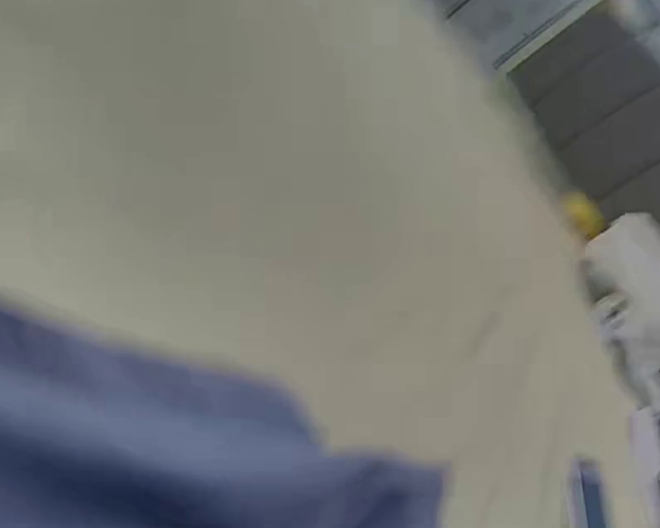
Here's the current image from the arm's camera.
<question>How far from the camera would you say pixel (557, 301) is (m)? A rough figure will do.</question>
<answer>0.46 metres</answer>
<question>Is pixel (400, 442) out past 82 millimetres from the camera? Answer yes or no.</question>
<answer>Yes</answer>
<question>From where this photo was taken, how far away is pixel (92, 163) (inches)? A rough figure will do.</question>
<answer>7 inches</answer>
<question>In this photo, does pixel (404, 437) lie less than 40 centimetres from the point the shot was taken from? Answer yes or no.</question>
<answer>Yes</answer>
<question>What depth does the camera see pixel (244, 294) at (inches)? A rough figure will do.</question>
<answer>7 inches</answer>
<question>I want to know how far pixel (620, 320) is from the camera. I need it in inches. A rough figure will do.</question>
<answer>21 inches</answer>
